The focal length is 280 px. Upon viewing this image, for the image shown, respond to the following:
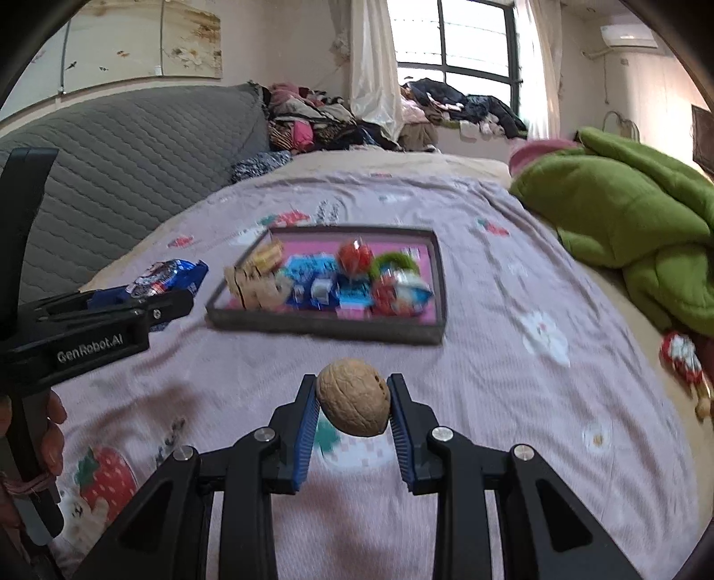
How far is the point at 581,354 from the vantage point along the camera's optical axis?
0.799ft

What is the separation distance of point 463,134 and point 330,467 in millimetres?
2867

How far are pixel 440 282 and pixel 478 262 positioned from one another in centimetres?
11.9

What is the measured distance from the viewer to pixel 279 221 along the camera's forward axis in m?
0.565

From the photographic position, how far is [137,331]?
95 millimetres

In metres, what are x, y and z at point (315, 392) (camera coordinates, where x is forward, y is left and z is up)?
(0.108, 0.016, -0.033)

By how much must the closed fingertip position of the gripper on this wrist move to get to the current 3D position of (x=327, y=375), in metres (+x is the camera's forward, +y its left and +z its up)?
(-0.021, 0.012, 0.011)

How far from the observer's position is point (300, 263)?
0.431 m

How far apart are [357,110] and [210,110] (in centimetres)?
137.0

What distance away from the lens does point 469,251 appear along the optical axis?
0.432 metres

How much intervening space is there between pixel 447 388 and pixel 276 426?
0.665 ft

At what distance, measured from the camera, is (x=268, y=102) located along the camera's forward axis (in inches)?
55.65

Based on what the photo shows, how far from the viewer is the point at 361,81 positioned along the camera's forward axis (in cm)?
174.7

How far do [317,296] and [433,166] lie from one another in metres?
1.013

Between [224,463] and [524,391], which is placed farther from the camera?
[524,391]

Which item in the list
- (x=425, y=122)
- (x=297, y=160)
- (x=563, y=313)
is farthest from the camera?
(x=425, y=122)

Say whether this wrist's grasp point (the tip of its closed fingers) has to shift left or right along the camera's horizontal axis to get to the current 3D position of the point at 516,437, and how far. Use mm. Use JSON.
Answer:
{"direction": "right", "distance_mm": 139}

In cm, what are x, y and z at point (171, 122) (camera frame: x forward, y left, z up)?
(70.1, 72.7, 75.4)

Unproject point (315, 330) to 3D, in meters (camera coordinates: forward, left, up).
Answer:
(0.310, 0.045, -0.021)

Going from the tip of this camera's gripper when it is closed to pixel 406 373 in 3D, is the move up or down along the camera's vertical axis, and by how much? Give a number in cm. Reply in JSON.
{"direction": "down", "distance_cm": 2.4}

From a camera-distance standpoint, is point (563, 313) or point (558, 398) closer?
point (558, 398)

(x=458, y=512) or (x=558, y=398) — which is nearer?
(x=458, y=512)

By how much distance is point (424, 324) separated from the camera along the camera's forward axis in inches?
11.03

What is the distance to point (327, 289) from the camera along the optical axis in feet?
1.084

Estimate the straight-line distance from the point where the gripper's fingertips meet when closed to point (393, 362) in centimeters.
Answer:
15.3

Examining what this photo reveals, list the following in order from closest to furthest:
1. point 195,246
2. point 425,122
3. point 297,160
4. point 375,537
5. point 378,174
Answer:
1. point 375,537
2. point 195,246
3. point 378,174
4. point 297,160
5. point 425,122

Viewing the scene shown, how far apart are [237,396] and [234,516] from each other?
0.226m
